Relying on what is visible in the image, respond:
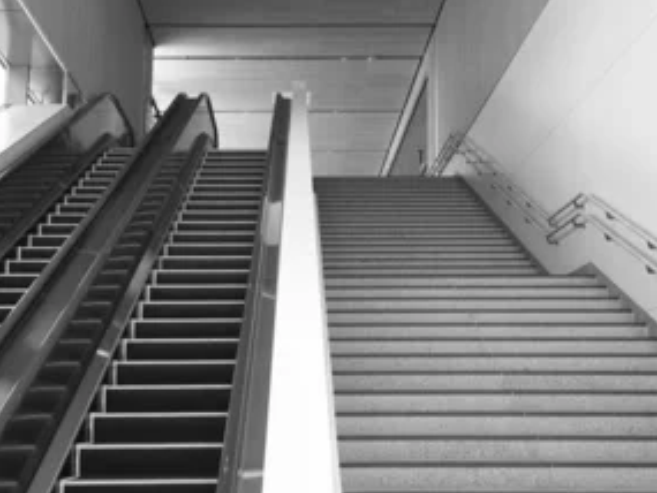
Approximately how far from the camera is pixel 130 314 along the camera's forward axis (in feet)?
21.2

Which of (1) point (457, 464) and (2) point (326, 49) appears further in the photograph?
(2) point (326, 49)

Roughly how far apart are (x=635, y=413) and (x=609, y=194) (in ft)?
9.13

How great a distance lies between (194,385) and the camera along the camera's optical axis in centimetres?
563

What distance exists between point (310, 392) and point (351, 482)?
123cm

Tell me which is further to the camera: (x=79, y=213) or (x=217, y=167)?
(x=217, y=167)

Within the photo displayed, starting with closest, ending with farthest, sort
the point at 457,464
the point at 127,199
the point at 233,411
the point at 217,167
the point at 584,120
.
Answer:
1. the point at 233,411
2. the point at 457,464
3. the point at 127,199
4. the point at 584,120
5. the point at 217,167

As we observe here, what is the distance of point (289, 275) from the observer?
543 cm

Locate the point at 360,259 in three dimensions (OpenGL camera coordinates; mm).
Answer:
(298, -118, -9964)

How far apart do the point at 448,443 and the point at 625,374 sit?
5.20 feet

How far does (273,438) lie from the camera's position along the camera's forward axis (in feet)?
13.0

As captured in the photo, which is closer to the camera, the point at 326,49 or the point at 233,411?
the point at 233,411

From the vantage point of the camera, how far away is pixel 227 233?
8.64 meters

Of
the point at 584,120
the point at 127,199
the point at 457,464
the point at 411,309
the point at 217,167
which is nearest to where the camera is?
the point at 457,464

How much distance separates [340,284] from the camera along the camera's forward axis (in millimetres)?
8316

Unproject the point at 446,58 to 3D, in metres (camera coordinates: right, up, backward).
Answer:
(1.83, 2.93, -16.78)

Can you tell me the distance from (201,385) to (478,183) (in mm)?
8491

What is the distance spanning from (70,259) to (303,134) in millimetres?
5193

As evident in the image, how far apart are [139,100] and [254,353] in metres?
13.3

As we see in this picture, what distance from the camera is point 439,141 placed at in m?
17.5

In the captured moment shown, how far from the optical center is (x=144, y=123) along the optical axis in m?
17.6

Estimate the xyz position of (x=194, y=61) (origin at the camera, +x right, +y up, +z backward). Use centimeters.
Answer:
(-247, 342, -1972)

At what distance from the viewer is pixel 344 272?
9.20m
